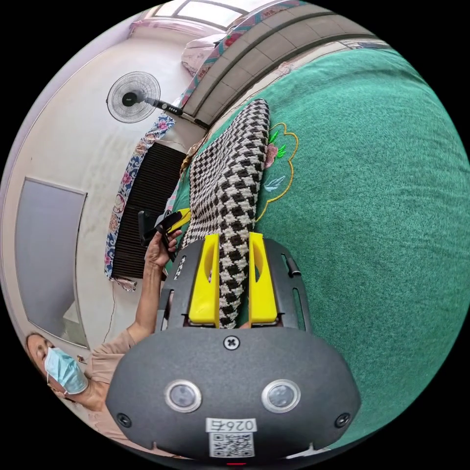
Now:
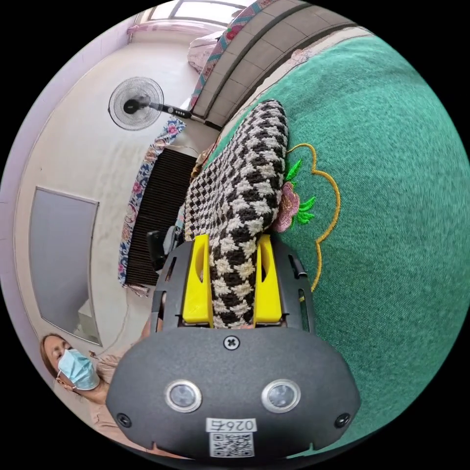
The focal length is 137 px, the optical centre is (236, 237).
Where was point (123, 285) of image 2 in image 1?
[110, 279]
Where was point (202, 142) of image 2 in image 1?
[189, 139]
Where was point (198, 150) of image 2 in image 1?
[185, 146]
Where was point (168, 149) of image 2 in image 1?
[157, 143]
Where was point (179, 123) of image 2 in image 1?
[169, 120]
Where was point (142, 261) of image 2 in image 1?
[129, 252]
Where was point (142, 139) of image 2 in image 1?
[133, 133]
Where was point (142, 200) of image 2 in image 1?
[131, 191]
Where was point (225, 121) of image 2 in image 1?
[213, 119]
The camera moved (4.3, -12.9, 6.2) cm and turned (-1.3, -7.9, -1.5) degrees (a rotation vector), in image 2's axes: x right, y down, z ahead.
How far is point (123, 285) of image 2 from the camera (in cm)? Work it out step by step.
In image 1: (110, 279)
Lens distortion: too large to triangulate
Depth ≈ 97.7 cm
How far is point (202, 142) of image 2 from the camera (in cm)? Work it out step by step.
In image 1: (189, 139)
Lens distortion: too large to triangulate
Depth ≈ 120.4 cm
